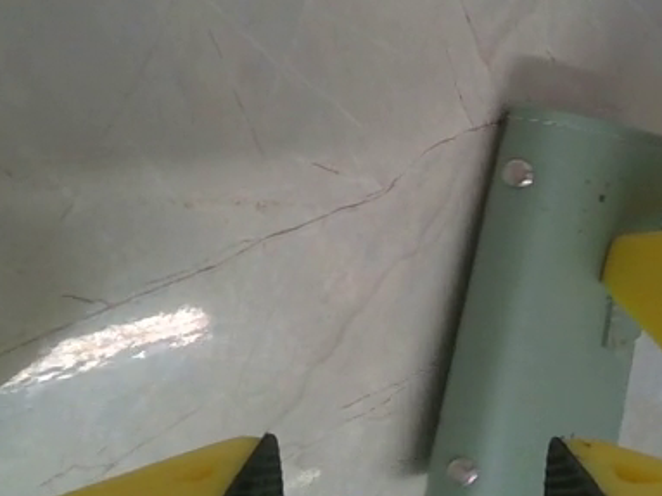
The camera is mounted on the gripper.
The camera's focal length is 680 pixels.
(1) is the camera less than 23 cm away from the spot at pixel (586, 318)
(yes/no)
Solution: Yes
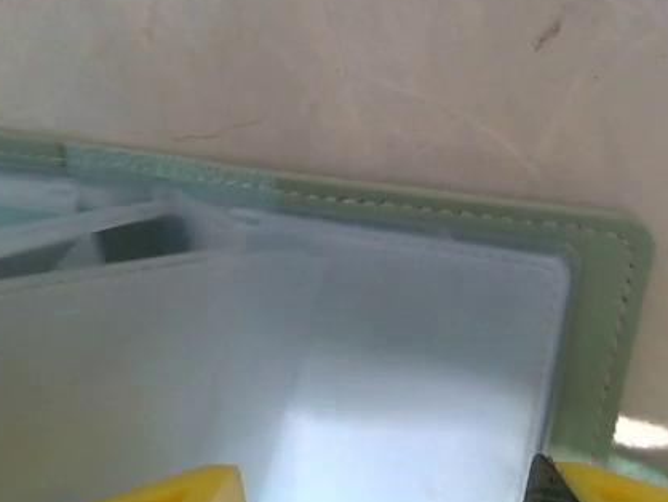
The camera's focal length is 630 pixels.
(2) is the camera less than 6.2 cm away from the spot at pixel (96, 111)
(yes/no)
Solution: No
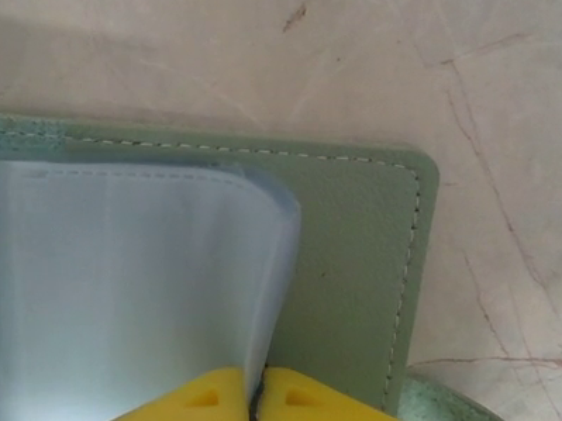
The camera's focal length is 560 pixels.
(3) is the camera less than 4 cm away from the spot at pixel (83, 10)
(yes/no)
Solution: No
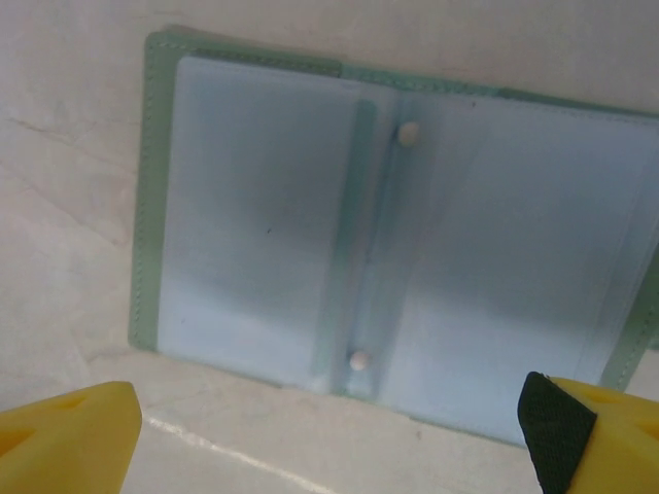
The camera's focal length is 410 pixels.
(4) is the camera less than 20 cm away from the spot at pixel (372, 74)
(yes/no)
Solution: Yes
